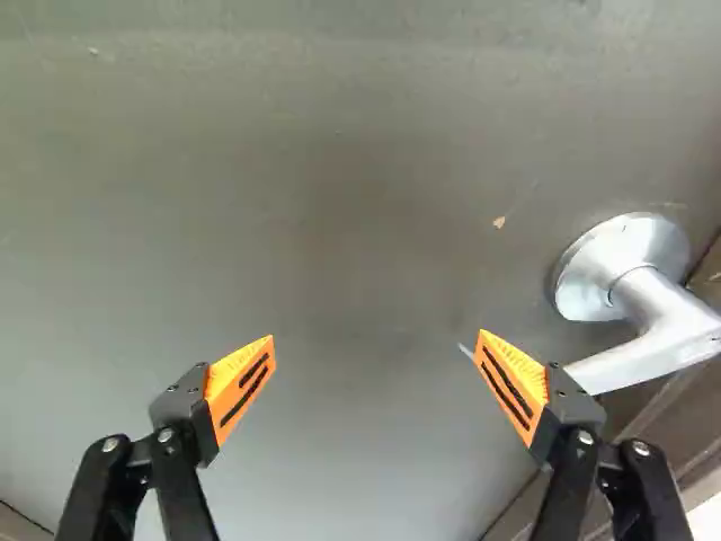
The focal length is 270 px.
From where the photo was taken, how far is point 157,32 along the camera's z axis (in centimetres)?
12.0

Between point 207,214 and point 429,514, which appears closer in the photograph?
point 207,214

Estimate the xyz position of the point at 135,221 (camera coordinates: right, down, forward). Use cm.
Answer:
(-14.7, -3.7, 16.7)

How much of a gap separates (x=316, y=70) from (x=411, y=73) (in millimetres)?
46

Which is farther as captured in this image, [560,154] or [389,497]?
[389,497]

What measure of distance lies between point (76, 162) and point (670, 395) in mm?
429

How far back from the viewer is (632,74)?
127 mm

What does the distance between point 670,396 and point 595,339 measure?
2.51 inches

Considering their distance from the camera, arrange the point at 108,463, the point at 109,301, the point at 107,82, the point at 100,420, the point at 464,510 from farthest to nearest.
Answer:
the point at 464,510 > the point at 100,420 > the point at 109,301 > the point at 107,82 > the point at 108,463

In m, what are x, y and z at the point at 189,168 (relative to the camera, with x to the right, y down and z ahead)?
(-0.102, -0.064, 0.151)

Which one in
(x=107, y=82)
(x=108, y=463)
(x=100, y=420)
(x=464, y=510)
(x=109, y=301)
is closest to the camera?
(x=108, y=463)

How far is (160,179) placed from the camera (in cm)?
15.4

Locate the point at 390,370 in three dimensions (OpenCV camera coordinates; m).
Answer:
(0.017, 0.078, 0.234)

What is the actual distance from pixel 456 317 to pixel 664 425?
0.186 metres

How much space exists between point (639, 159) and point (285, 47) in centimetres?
19.7

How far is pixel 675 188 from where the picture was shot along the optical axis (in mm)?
155

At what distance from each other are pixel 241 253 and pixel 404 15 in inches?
6.04

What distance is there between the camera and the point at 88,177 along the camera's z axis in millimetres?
153

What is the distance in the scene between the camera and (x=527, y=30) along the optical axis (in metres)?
0.120

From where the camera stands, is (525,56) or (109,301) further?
(109,301)

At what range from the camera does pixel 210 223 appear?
0.547ft

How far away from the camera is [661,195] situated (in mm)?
157

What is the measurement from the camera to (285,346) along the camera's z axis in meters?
0.220
